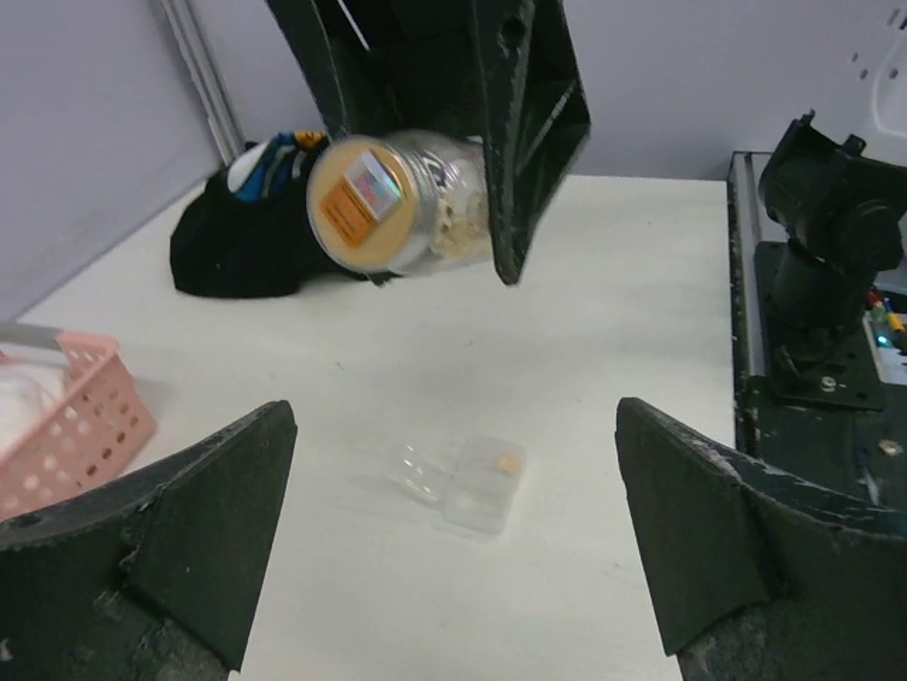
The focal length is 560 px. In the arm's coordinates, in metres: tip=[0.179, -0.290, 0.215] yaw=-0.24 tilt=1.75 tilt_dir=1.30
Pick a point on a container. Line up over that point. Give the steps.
Container: pixel (398, 202)
Going straight down, the gripper lands at: (515, 680)
Error right in the picture ≈ -0.009 m
Error up in the picture ≈ 0.045 m
Picture right, in the arm's axes = (cos(yaw), sin(yaw)) = (cos(-0.24), sin(-0.24)) = (0.971, -0.238)
Picture up, in the arm's axes = (-sin(yaw), cos(yaw)) = (0.238, 0.971)
Move = error right · picture right + error up · picture up = -0.009 · (0.971, -0.238) + 0.045 · (0.238, 0.971) = (0.002, 0.046) m
Target = tip + move = (0.179, -0.290) + (0.002, 0.046) = (0.181, -0.244) m
Distance to move = √(0.002² + 0.046²) = 0.046 m
Already lined up (within 0.02 m)? 0.046 ≥ 0.02, so no
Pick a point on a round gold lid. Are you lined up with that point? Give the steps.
Round gold lid: pixel (363, 205)
Going straight down, the gripper lands at: (515, 680)
Error right in the picture ≈ -0.020 m
Error up in the picture ≈ 0.048 m
Picture right, in the arm's axes = (cos(yaw), sin(yaw)) = (cos(-0.24), sin(-0.24)) = (0.971, -0.238)
Picture up, in the arm's axes = (-sin(yaw), cos(yaw)) = (0.238, 0.971)
Move = error right · picture right + error up · picture up = -0.020 · (0.971, -0.238) + 0.048 · (0.238, 0.971) = (-0.008, 0.051) m
Target = tip + move = (0.179, -0.290) + (-0.008, 0.051) = (0.171, -0.239) m
Distance to move = √((-0.008)² + 0.051²) = 0.052 m
Lined up (within 0.02 m)? 0.052 ≥ 0.02, so no
